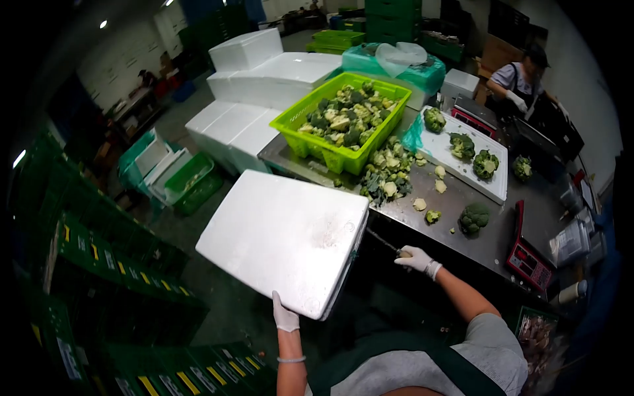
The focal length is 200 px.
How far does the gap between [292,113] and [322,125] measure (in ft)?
0.52

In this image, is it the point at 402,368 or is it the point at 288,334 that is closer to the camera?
the point at 402,368

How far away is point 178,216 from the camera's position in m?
1.76

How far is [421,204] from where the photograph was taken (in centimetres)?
68.3

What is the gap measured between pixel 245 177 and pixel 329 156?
14.49 inches

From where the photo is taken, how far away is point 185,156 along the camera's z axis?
181.4cm

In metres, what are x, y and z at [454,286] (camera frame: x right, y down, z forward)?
(0.326, 0.199, 0.374)

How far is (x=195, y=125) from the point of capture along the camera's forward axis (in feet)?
4.92

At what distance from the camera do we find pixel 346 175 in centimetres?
79.4

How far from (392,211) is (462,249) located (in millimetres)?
302

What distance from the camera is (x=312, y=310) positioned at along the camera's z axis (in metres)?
0.48

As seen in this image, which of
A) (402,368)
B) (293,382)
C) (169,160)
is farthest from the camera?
(169,160)

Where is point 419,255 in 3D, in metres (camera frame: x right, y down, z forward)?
(0.286, 0.148, 0.509)

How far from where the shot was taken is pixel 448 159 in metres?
0.76

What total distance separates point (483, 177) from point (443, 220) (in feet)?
1.07

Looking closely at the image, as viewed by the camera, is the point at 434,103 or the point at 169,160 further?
the point at 169,160

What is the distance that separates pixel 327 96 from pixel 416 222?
2.506ft

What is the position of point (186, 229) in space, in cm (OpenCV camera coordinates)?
(-133.2, 26.7, 174.2)

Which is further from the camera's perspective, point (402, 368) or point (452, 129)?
point (452, 129)

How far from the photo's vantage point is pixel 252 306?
1328 mm

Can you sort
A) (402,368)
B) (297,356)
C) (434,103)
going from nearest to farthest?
(402,368)
(297,356)
(434,103)

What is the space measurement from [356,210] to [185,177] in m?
2.14

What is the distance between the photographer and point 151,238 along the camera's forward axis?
1207mm
